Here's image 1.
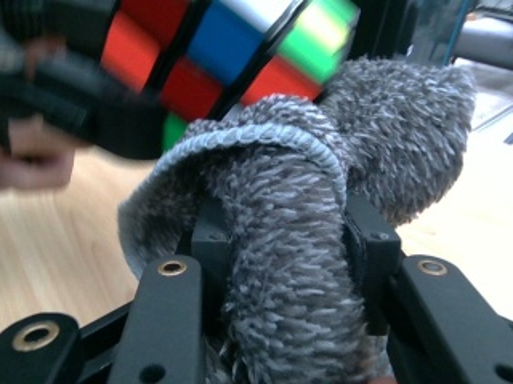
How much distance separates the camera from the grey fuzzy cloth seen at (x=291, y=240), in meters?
0.073

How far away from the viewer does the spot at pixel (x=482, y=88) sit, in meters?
2.787

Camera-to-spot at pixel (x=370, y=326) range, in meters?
0.075

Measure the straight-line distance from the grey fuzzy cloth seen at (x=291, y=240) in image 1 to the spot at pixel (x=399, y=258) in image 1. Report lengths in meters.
0.023

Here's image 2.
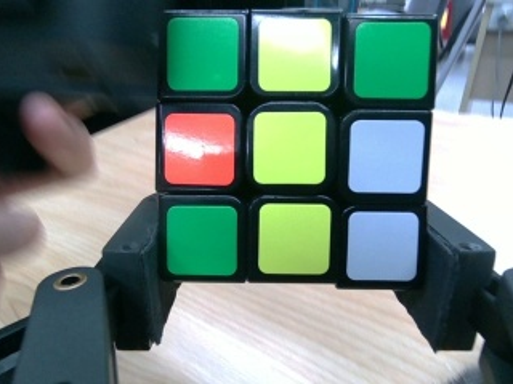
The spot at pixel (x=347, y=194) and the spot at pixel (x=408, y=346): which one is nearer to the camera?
spot at pixel (x=347, y=194)

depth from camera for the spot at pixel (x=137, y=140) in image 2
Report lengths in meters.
0.452

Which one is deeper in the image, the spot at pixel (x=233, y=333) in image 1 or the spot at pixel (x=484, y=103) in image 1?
spot at pixel (x=484, y=103) in image 1

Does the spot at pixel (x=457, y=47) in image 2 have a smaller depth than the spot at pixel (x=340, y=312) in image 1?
no

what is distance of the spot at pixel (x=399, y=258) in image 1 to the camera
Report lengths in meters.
0.074

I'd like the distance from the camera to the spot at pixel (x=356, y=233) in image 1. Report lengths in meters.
0.076

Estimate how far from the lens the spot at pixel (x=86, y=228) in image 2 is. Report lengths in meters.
0.295

